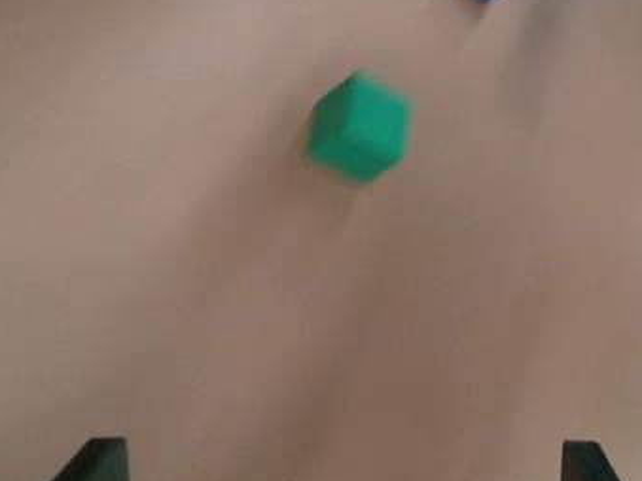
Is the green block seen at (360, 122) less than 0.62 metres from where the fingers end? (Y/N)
Y
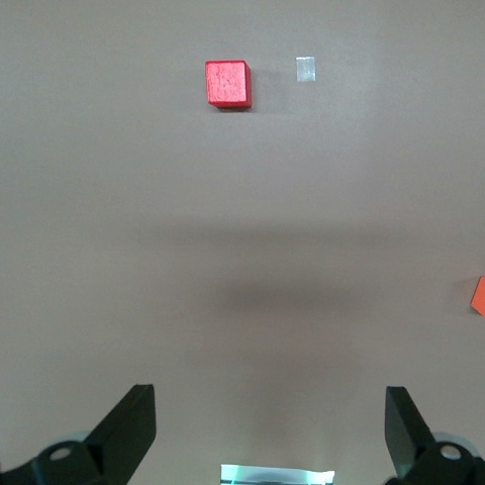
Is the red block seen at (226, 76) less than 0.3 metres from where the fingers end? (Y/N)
N
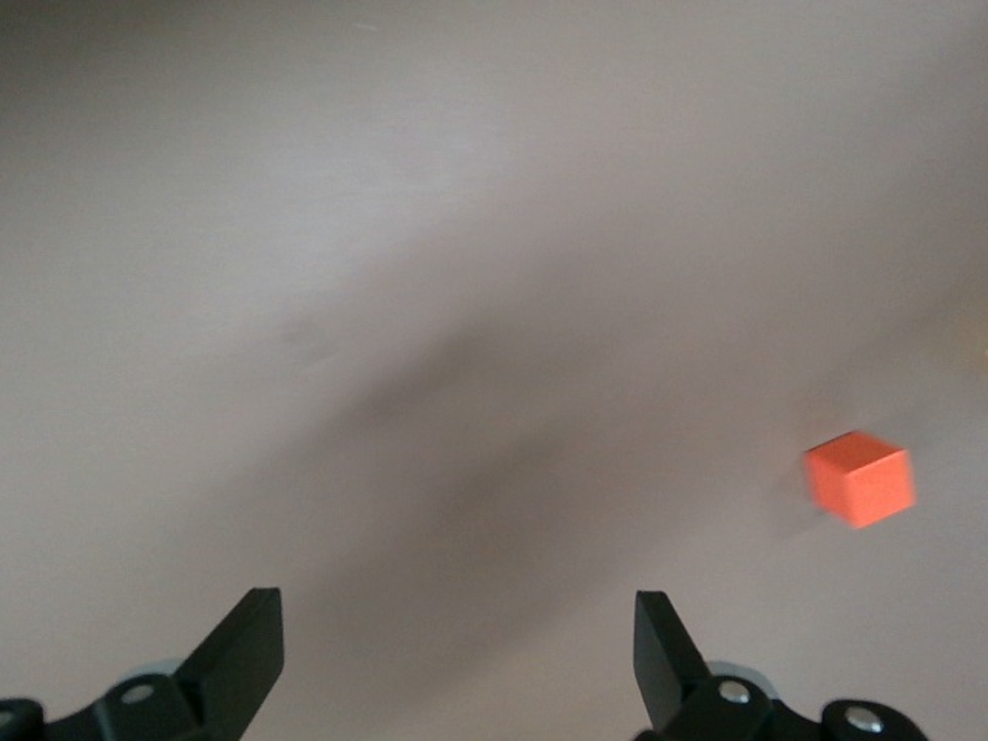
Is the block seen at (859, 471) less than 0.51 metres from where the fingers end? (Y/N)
Y
